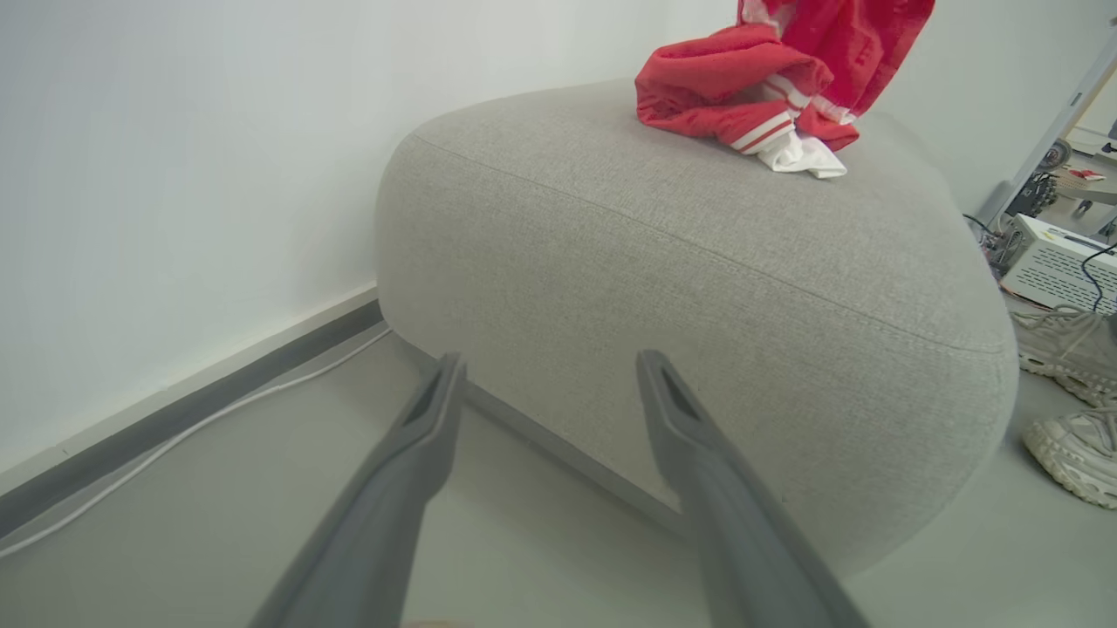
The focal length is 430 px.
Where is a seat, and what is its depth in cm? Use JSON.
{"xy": [698, 287], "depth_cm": 28.8}
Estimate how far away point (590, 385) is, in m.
0.358
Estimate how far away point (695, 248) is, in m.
0.293
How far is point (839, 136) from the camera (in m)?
0.379
